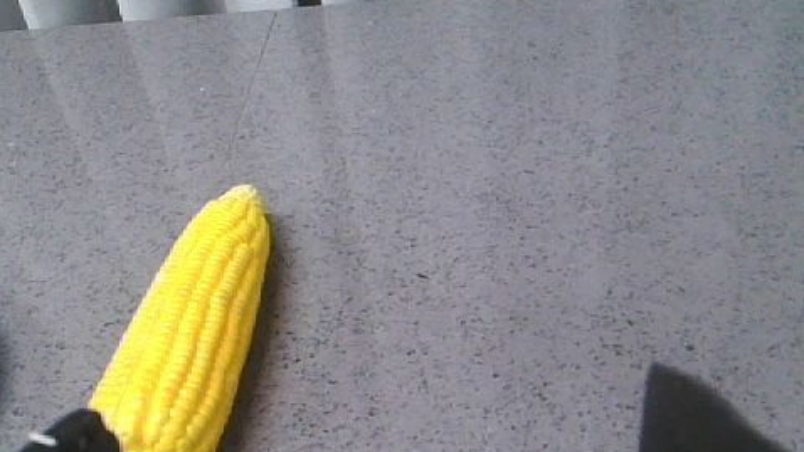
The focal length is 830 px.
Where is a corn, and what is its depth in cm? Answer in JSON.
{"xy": [163, 397], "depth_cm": 30.5}
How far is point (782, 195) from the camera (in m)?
0.426
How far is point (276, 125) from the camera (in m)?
0.547
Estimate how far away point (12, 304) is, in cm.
42.7
